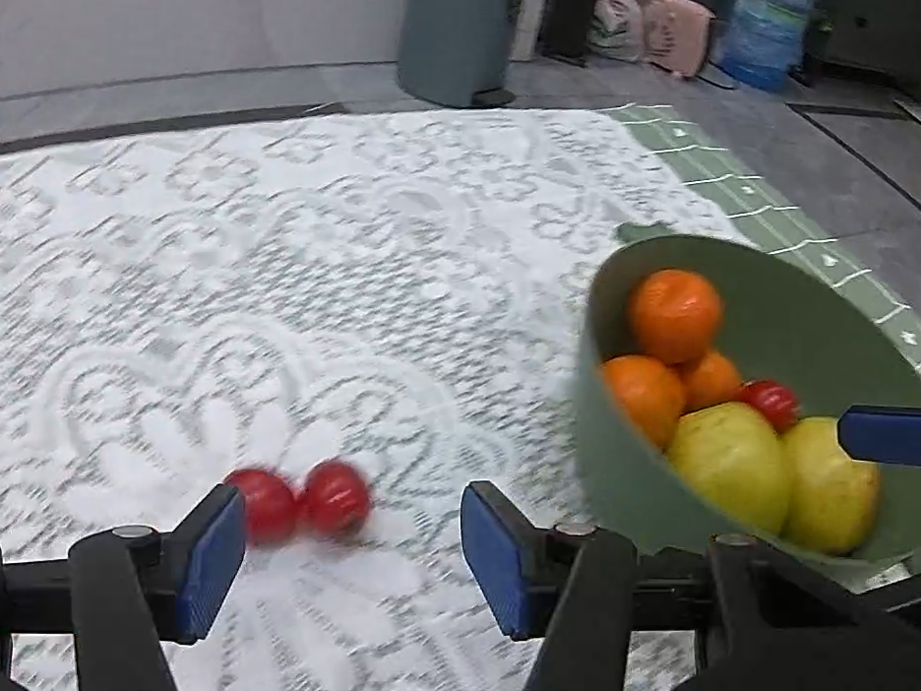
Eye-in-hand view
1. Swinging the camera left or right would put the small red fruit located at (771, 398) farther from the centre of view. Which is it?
left
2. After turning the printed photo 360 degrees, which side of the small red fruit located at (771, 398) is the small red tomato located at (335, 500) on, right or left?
left
